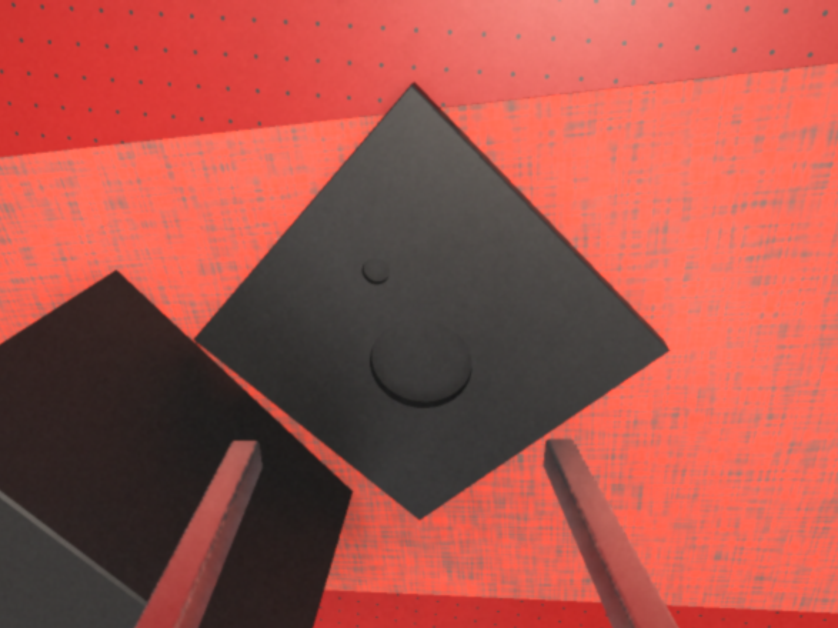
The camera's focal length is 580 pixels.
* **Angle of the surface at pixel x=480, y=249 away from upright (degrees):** 90
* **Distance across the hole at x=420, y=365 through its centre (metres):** 0.04
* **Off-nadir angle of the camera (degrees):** 26
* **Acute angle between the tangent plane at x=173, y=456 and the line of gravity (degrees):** 0
